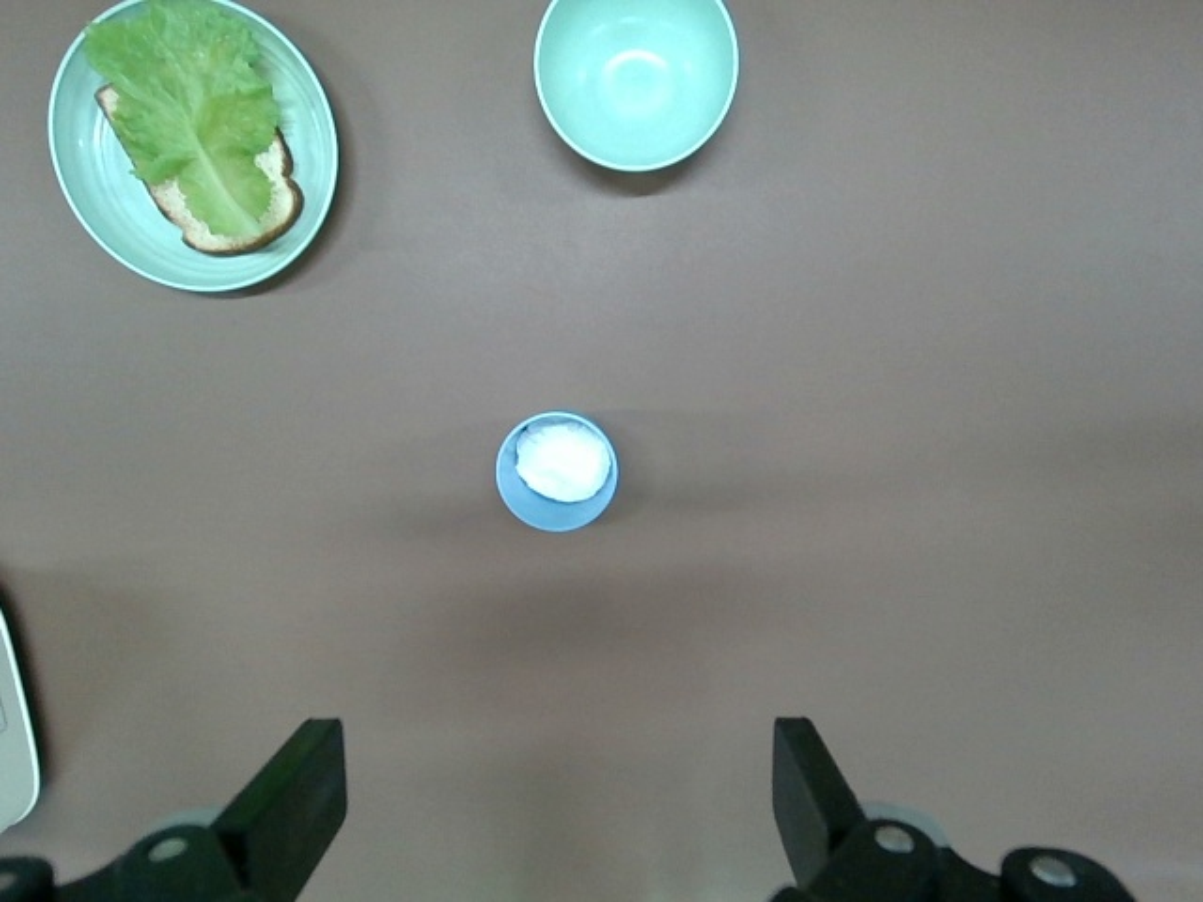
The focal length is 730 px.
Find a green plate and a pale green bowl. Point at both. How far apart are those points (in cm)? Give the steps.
Green plate: at (109, 202), depth ≈ 53.7 cm
Pale green bowl: at (636, 76), depth ≈ 52.7 cm
Difference in the image plane ≈ 40.1 cm
Depth difference = 53.7 − 52.7 = 1.0 cm
Straight-line distance = √(difference in the image plane² + depth difference²) = √(40.1² + 1.0²) = 40.1 cm
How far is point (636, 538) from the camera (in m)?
0.60
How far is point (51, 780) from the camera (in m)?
0.63
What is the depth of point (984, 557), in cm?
60.3
